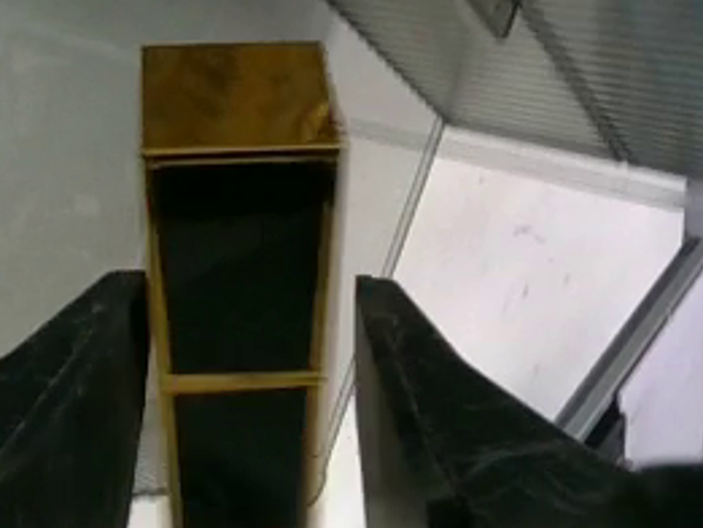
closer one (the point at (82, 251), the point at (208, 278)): the point at (208, 278)
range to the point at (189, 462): 15 centimetres
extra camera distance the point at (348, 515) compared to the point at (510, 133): 14 centimetres
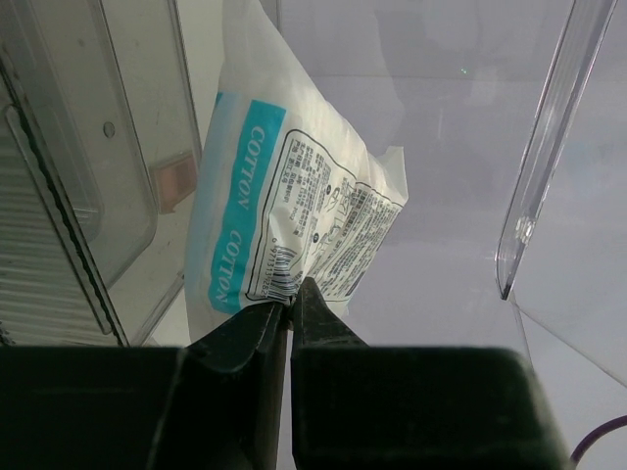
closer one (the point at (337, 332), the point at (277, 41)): the point at (337, 332)
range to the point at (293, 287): 12 centimetres
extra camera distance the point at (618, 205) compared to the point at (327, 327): 48 centimetres
